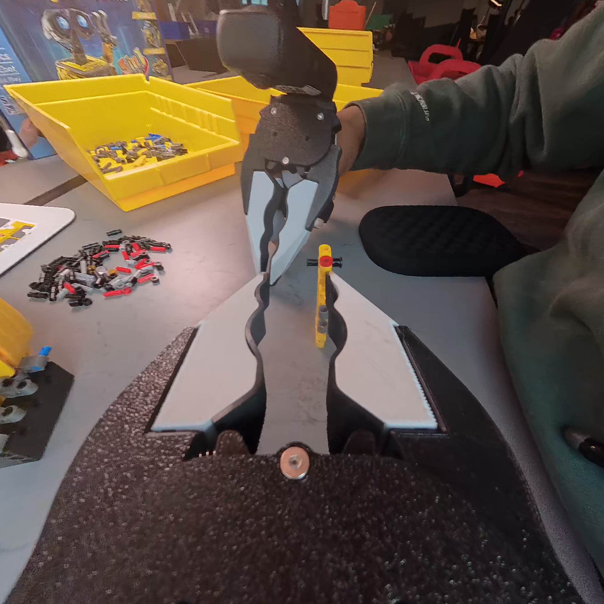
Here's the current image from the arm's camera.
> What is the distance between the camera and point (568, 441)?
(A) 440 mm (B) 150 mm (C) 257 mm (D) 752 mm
B
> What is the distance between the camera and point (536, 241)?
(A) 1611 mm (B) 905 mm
A
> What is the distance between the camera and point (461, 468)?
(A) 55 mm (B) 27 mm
A
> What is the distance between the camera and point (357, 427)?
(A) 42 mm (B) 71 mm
B
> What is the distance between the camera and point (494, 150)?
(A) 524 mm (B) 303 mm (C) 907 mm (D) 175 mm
B
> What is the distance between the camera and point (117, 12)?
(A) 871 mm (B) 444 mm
B
